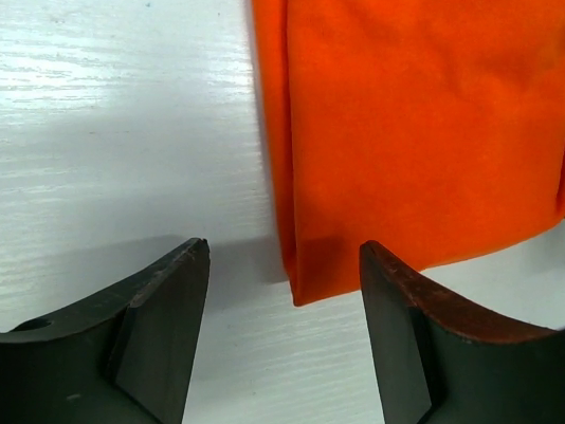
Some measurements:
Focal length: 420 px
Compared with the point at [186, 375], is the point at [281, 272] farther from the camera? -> Yes
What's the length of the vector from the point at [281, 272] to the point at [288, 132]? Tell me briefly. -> Somewhere around 5.7 cm.
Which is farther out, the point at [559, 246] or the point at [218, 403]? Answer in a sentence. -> The more distant is the point at [559, 246].
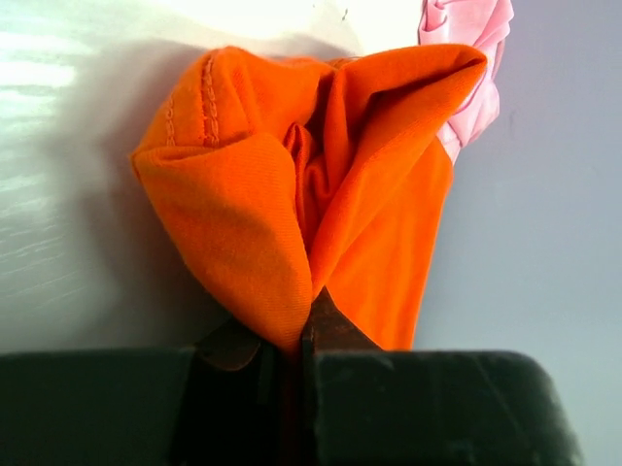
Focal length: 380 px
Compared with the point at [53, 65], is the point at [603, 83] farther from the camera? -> Yes
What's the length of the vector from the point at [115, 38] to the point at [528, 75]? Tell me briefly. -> Somewhere around 62.2 cm.
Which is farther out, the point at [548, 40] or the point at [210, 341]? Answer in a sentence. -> The more distant is the point at [548, 40].
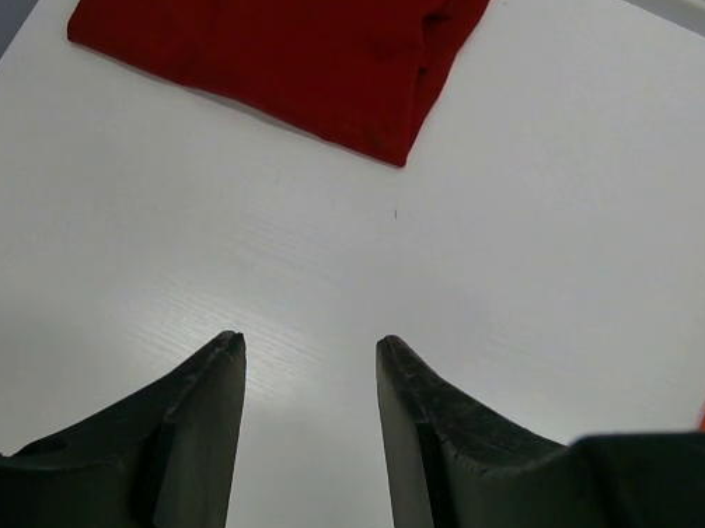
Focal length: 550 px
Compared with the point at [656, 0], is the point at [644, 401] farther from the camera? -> No
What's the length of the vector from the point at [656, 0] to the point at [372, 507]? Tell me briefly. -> Somewhere around 43.4 cm.
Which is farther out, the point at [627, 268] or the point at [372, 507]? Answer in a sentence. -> The more distant is the point at [627, 268].
